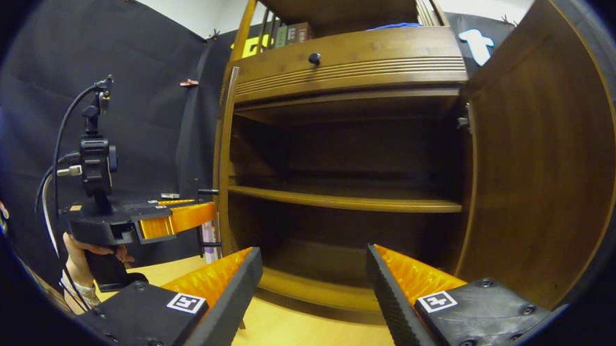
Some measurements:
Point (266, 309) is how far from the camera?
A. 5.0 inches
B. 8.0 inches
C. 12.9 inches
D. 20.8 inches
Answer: D
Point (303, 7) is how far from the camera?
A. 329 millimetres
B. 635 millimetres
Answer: B
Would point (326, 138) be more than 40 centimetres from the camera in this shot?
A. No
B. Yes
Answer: B
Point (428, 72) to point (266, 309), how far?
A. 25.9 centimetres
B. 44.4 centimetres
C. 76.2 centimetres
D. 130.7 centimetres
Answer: C
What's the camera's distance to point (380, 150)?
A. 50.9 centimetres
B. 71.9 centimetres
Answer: B
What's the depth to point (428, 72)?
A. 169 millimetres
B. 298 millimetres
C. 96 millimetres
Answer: B
